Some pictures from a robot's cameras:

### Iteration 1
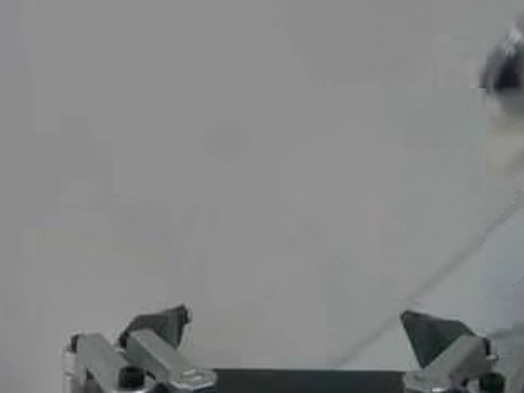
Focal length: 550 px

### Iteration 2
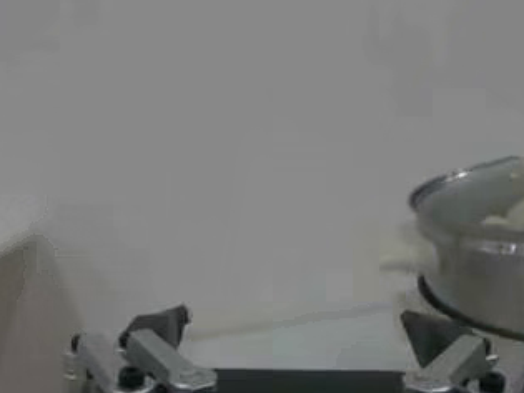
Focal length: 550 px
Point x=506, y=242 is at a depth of 34.2 cm.
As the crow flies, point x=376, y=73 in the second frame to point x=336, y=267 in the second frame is 27.1 cm.
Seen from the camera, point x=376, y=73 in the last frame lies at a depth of 71.9 cm.
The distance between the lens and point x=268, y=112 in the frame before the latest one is 68.9 cm.
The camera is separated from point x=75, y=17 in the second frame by 74.3 cm.
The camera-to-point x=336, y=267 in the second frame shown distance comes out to 77.5 cm.
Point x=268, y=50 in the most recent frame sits 72.7 cm from the camera.
